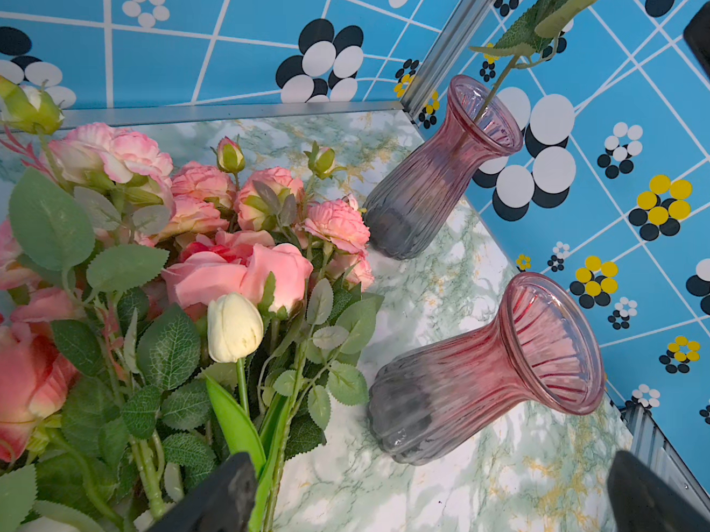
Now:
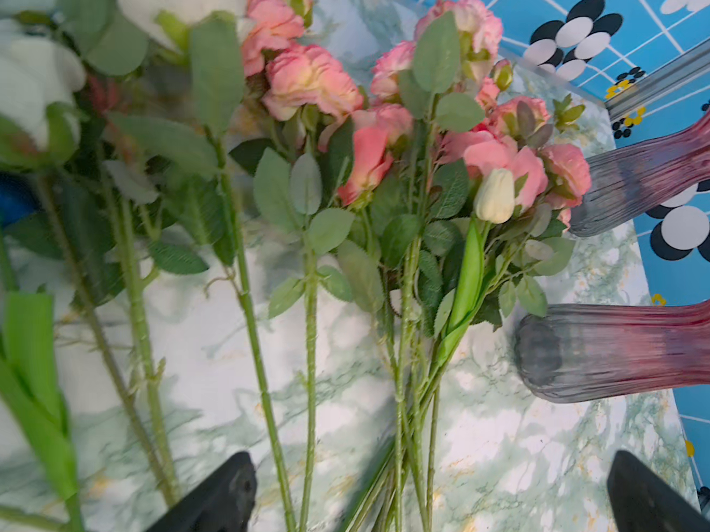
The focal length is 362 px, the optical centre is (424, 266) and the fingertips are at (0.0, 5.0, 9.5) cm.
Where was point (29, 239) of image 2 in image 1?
out of view
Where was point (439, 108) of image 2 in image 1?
[93, 277]
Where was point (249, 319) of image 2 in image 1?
out of view
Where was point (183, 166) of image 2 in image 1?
out of view
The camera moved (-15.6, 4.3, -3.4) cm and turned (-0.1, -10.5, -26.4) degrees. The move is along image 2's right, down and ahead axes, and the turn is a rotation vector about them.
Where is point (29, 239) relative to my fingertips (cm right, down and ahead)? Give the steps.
Same point in image 1: out of view, so can't triangulate
Depth ~ 18.9 cm
Right of the camera ~ -20.8 cm
Down from the camera ~ -1.3 cm
From the fingertips = (right, down, depth) - fingertips = (-20.8, -1.3, 18.9) - (0.0, 5.0, 9.5) = (-20.8, -6.3, 9.4) cm
Between the fingers? no
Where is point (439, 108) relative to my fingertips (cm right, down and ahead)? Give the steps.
Same point in image 1: (93, 277)
Lens distortion: small
With the camera's turn undone = (93, 277) rotated by (0.1, 10.5, 26.4) degrees = (221, 159)
Disparity in x = 221 - 439 = -218 px
Pixels from centre = 221 - 424 = -203 px
Depth = (focal length * move right - pixels from centre * move ahead) / disparity = (362 * (-15.6) - (-203) * (-3.4)) / (-218) = (-5647.2 - 690.2) / (-218) = -6337.4 / (-218) = 29.1 cm
Right of the camera ~ 1.2 cm
Down from the camera ~ -11.9 cm
From the fingertips = (right, down, depth) - fingertips = (1.2, -11.9, 29.1) - (0.0, 5.0, 9.5) = (1.2, -16.9, 19.6) cm
Between the fingers? no
